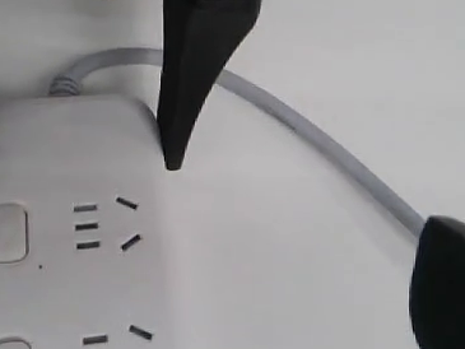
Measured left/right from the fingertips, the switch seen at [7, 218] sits 4.9 cm left.
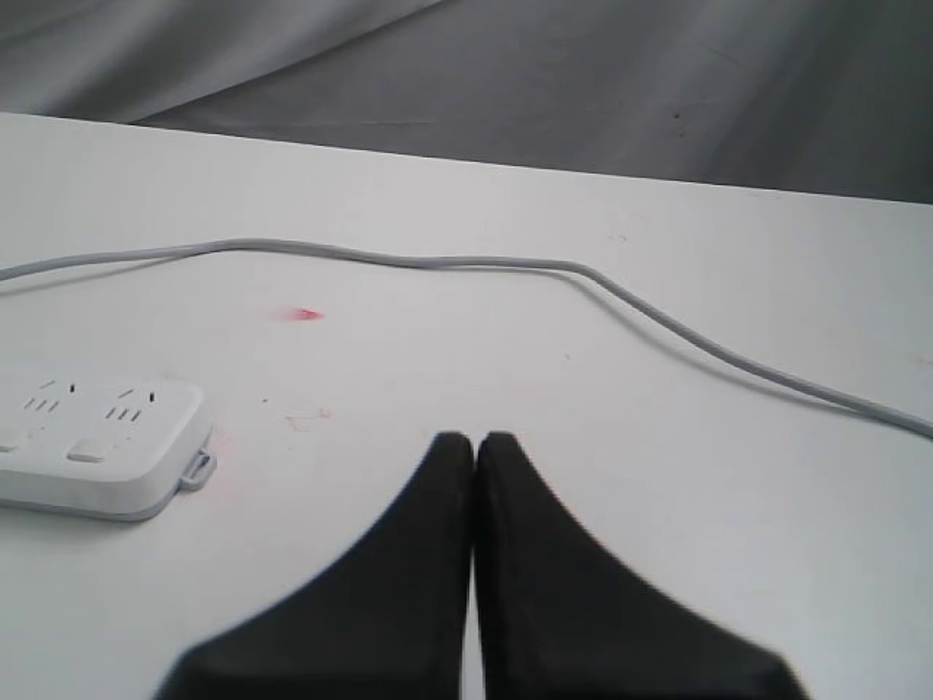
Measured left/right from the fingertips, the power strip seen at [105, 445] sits 16.4 cm left.
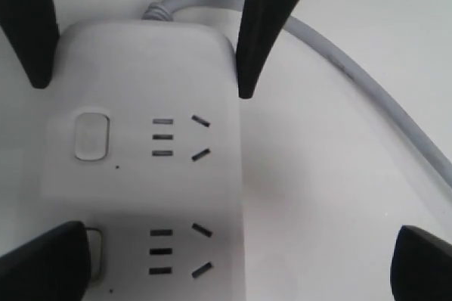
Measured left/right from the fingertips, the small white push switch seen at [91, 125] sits 5.6 cm left.
